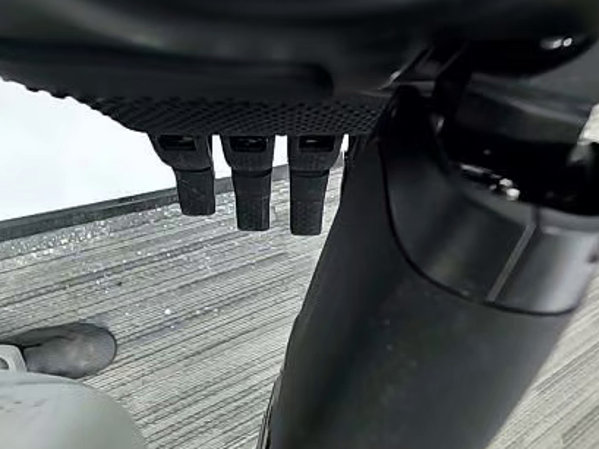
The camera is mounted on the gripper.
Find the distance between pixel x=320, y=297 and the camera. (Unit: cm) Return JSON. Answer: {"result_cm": 6.7}
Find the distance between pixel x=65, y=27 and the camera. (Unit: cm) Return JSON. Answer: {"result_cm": 5.7}
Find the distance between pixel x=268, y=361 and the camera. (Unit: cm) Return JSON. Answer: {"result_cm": 70.0}
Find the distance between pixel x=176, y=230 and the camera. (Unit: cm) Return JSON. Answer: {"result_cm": 63.8}
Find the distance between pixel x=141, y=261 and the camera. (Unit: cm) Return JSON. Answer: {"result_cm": 61.2}
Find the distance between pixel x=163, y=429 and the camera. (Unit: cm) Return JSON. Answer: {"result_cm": 61.7}
